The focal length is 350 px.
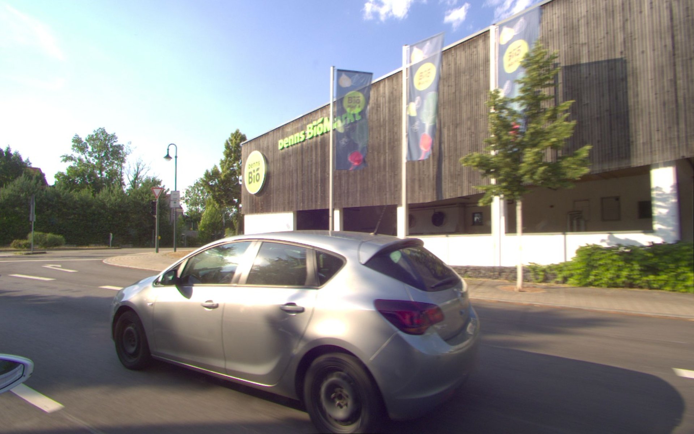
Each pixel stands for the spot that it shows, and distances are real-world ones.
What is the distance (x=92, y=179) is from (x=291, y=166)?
170ft

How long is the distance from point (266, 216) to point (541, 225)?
1736cm

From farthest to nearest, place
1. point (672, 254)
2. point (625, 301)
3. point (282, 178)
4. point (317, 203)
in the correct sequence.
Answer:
point (282, 178) → point (317, 203) → point (672, 254) → point (625, 301)

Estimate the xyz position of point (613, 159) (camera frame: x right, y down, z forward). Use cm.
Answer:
(776, -179, 1033)

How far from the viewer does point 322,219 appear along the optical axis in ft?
101

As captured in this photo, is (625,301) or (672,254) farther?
(672,254)

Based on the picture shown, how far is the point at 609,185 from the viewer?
1567cm

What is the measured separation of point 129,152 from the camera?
6943 centimetres

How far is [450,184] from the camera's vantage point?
14.4 meters

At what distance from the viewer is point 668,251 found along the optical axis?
8298 mm

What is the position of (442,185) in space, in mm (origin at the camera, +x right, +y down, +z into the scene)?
(3935, -1492, 14595)

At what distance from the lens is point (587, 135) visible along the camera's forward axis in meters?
10.8

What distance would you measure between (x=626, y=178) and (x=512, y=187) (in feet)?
33.1

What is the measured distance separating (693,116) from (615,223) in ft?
24.2

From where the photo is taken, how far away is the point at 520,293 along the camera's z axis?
8.42 meters

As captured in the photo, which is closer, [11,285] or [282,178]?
[11,285]

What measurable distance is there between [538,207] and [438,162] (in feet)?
22.2

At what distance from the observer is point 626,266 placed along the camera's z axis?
8.68 meters

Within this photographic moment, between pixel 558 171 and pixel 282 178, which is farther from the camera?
pixel 282 178

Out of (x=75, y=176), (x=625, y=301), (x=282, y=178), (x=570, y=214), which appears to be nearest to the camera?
(x=625, y=301)

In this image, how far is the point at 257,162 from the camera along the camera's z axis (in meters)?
25.8

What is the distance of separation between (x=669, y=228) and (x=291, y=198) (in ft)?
59.8

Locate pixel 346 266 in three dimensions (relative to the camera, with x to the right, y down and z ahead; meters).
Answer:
(-0.01, 0.32, 2.78)
